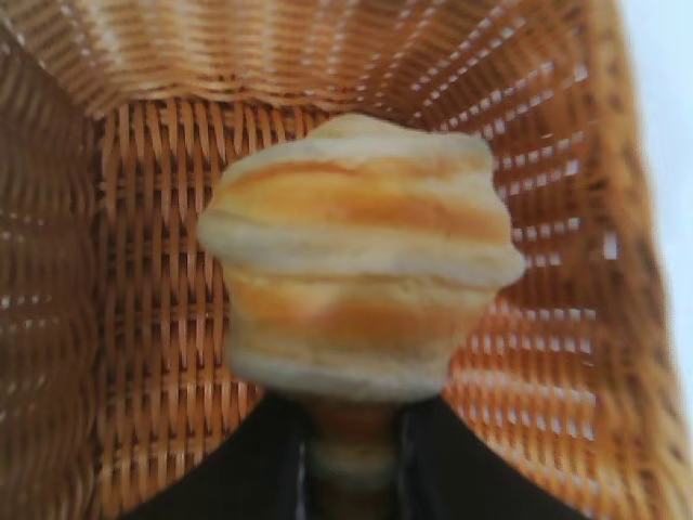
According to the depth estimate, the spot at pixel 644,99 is 0.243 m from the camera.
